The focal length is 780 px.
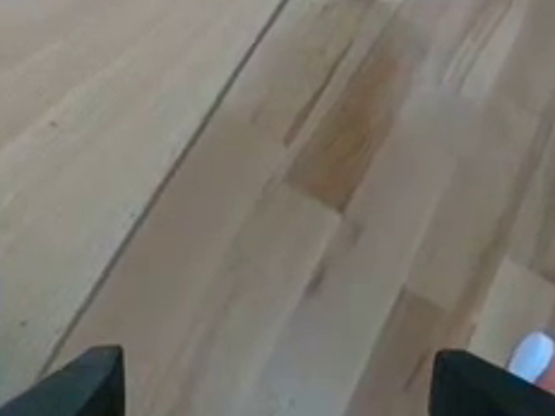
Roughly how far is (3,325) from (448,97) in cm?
34.5

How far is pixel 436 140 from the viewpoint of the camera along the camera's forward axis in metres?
0.461

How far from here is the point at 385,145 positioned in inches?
17.71

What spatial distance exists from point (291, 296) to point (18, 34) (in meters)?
0.198

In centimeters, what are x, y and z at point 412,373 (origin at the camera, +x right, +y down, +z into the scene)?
(6.6, 8.2, 38.7)

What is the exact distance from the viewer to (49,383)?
8.9 cm

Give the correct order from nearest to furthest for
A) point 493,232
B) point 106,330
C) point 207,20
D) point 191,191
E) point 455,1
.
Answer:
point 207,20, point 106,330, point 191,191, point 493,232, point 455,1

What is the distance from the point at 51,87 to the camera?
23.6 centimetres

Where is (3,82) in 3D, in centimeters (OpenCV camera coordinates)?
(-8.3, -3.8, 23.2)

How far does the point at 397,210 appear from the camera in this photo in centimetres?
43.1

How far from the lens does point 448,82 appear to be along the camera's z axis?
485mm

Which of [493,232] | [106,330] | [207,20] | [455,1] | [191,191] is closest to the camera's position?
[207,20]

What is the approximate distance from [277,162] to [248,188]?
2.5cm

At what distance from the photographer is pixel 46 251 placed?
0.692 feet

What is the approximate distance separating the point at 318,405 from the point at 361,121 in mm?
169

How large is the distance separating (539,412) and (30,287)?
15.3 centimetres

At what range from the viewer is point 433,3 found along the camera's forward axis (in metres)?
0.515

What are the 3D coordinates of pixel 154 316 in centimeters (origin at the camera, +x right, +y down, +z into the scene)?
(-5.9, 5.1, 36.4)

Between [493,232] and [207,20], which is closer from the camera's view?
[207,20]

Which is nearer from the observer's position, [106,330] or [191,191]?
[106,330]

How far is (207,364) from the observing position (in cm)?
36.0

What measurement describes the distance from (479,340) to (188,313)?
152 mm

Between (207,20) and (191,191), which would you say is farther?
(191,191)
